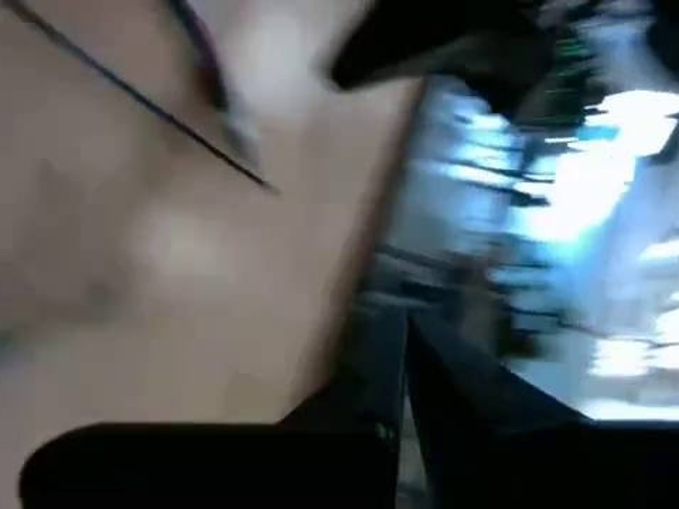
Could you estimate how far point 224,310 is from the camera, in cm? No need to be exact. 29 cm.
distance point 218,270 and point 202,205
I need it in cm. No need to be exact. 4 cm.
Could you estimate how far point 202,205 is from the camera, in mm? 250 mm.
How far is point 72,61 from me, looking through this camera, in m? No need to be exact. 0.17 m.
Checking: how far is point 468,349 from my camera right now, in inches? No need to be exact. 3 in.
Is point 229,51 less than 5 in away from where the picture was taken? No.
